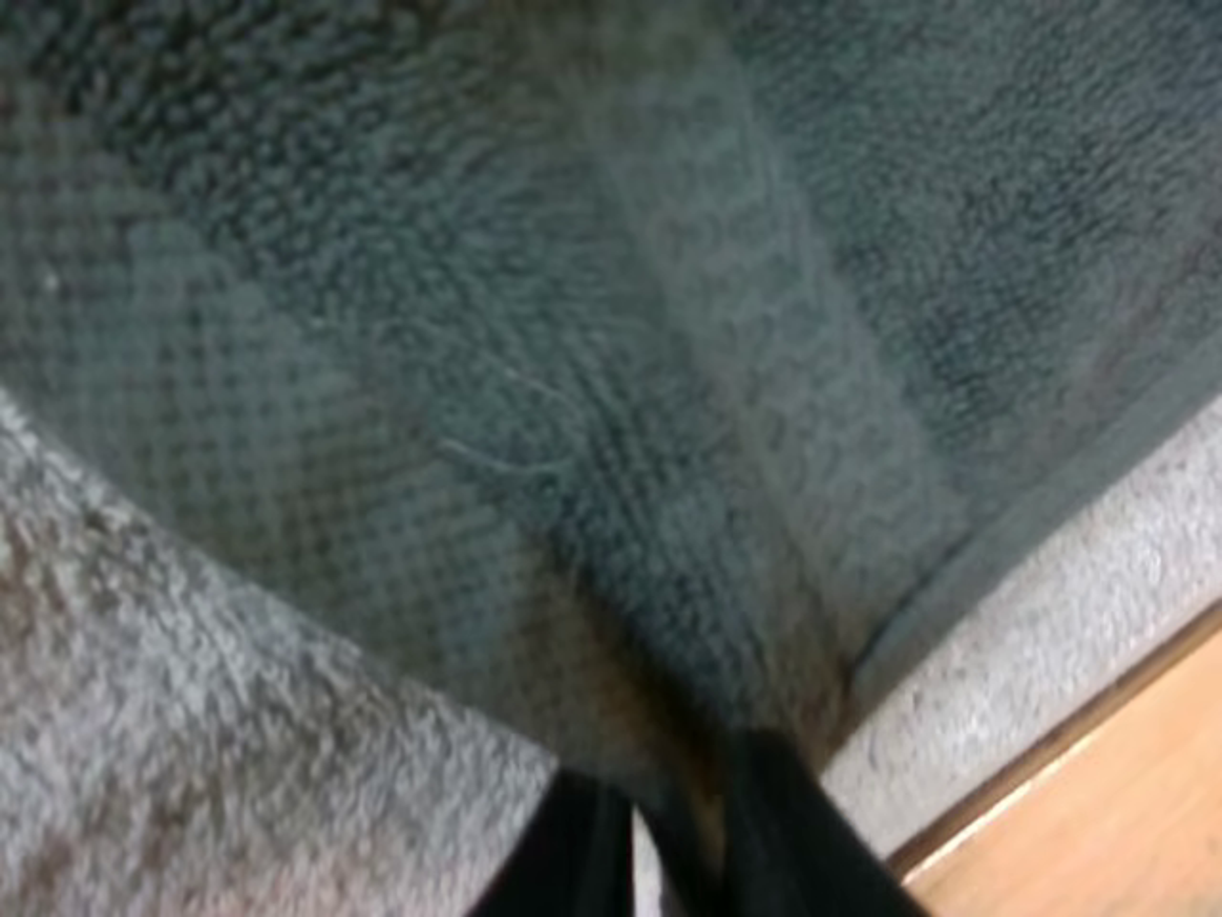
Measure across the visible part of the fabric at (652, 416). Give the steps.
True size ≈ 11.4 cm
Endpoints: (35, 416), (1182, 416)
Apparent size = 1182 − 35 = 1147 px
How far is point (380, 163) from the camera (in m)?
0.09
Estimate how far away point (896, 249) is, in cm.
10.9
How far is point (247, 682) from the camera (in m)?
0.10
